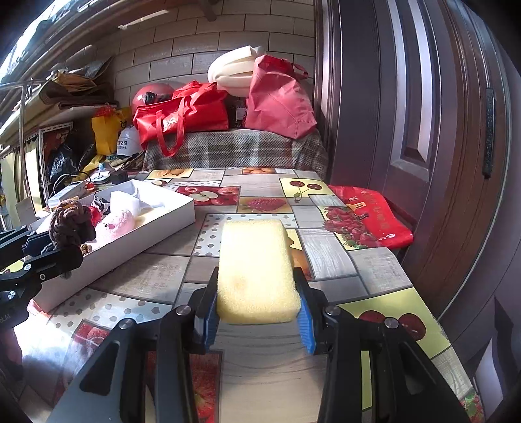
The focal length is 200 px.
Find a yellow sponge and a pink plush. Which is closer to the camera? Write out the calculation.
Yellow sponge: at (256, 285), depth ≈ 9.4 cm
Pink plush: at (118, 224), depth ≈ 23.5 cm
Comparison: 9.4 < 23.5
Closer: yellow sponge
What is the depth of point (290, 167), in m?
0.681
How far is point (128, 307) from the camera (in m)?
0.166
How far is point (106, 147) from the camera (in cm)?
75.6
